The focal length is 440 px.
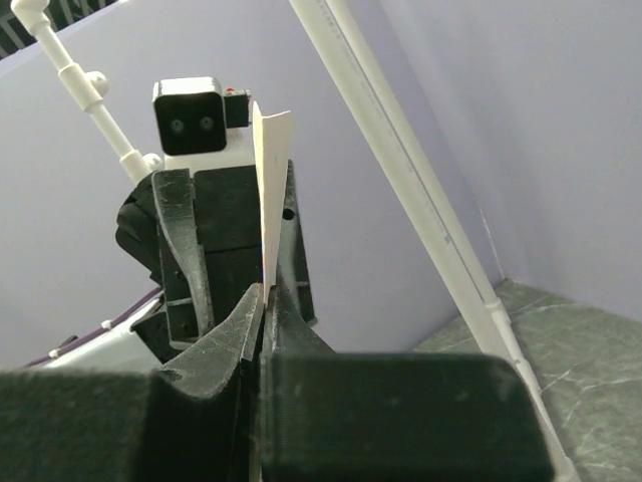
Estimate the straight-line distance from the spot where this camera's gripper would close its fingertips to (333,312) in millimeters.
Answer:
775

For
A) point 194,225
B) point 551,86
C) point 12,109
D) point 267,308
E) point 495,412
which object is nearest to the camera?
point 495,412

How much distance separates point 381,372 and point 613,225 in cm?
79.8

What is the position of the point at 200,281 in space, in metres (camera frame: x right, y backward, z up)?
(-0.059, -0.208, -0.020)

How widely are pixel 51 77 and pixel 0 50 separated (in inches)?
134.88

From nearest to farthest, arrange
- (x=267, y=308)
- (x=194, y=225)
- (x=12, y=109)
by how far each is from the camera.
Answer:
(x=267, y=308)
(x=194, y=225)
(x=12, y=109)

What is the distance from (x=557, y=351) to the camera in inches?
30.26

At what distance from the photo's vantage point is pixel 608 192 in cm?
67.1

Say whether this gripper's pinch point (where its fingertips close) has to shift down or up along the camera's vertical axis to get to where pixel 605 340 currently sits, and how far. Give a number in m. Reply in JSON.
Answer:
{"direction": "down", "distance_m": 0.145}

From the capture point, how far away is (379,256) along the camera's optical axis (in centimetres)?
92.9

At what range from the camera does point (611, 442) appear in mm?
596

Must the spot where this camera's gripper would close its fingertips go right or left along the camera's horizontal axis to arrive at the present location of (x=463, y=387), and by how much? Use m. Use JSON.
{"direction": "right", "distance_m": 0.028}

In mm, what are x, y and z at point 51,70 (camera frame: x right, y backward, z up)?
(-479, -731, 302)

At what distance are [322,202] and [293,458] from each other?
846mm

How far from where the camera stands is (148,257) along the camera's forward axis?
1.128 feet

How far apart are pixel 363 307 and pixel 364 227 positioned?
17.1 cm

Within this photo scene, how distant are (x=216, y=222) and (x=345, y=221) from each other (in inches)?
25.35

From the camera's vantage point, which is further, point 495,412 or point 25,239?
point 25,239

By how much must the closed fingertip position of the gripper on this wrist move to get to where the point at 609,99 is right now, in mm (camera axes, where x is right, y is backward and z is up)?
(391, -443, 202)

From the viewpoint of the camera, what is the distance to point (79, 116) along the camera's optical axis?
0.753 meters

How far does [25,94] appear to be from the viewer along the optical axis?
72.4 cm

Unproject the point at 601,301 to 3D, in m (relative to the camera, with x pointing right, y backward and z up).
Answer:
(0.495, -0.807, -0.108)

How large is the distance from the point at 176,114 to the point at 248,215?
76mm

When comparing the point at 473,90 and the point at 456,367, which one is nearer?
the point at 456,367

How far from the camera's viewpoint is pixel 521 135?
29.96 inches

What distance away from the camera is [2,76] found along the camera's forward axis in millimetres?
711

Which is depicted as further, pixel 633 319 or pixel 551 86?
pixel 633 319
